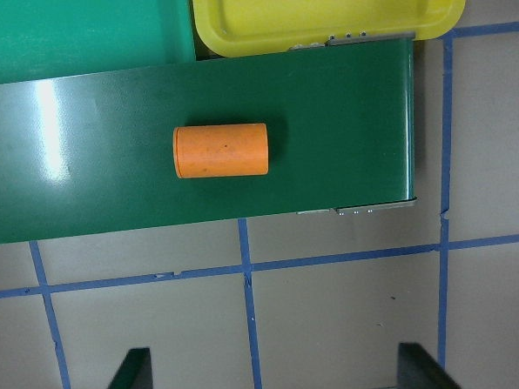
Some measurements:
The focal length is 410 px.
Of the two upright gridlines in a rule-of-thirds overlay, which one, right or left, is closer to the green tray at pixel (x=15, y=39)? left
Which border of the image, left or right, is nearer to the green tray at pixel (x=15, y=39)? left
